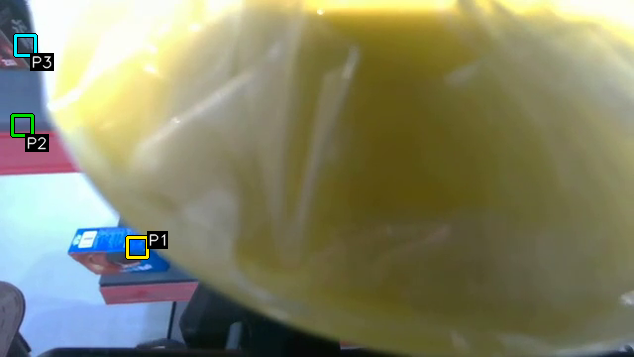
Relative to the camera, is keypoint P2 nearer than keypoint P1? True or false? true
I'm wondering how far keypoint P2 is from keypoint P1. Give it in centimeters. 33.0 centimetres
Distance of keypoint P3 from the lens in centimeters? 30.9 centimetres
